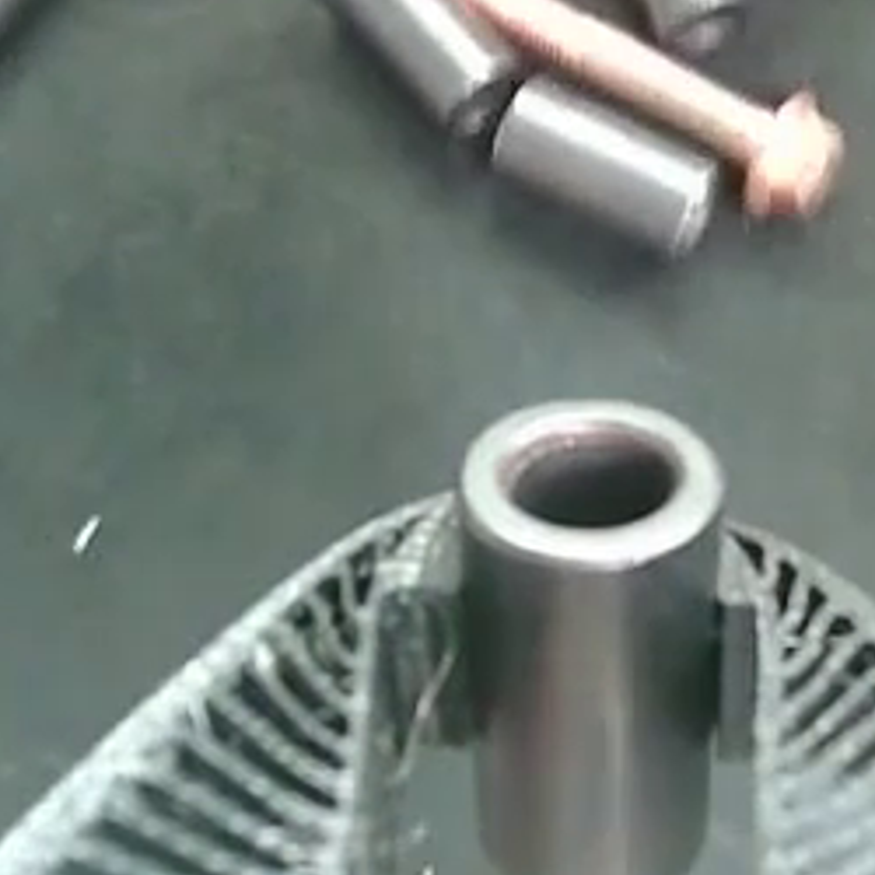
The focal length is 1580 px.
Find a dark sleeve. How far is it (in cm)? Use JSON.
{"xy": [593, 694], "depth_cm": 11.2}
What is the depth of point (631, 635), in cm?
11.0
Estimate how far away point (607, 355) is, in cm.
26.2
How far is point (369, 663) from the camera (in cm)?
10.5
